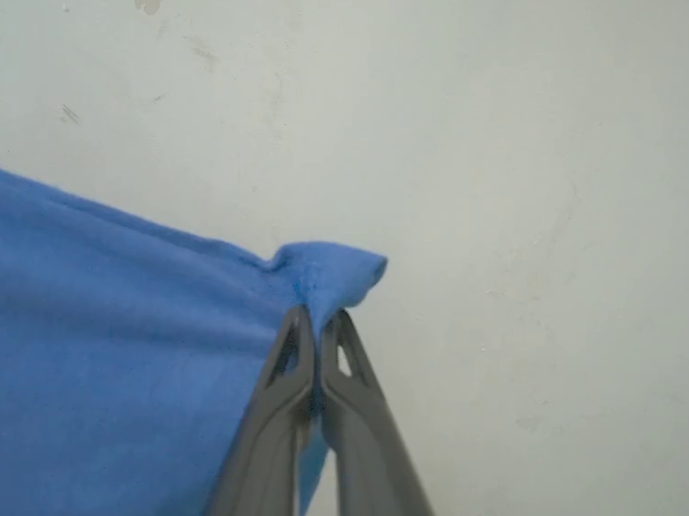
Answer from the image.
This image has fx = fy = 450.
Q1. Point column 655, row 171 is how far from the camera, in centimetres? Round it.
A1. Close to 38 centimetres.

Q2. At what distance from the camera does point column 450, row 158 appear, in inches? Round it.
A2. The depth is 14 inches.

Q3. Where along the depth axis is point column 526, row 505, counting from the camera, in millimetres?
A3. Close to 523 millimetres.

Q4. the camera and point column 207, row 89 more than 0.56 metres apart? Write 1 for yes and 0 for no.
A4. 0

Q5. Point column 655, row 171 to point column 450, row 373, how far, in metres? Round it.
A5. Roughly 0.25 metres.

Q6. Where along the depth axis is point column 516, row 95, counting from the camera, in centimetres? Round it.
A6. It's 35 centimetres away.

